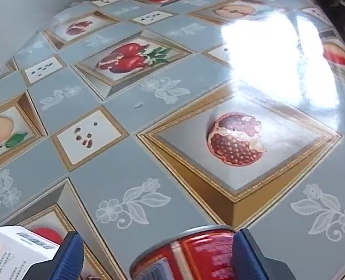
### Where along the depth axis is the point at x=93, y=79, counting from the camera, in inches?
14 in

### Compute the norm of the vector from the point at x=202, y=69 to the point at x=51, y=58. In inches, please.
10 in

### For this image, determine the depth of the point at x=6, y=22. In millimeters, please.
474 mm

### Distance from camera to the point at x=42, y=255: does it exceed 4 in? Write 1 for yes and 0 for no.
1

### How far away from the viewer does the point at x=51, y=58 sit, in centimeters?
43 cm

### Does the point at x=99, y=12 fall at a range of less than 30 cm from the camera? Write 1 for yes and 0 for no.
0

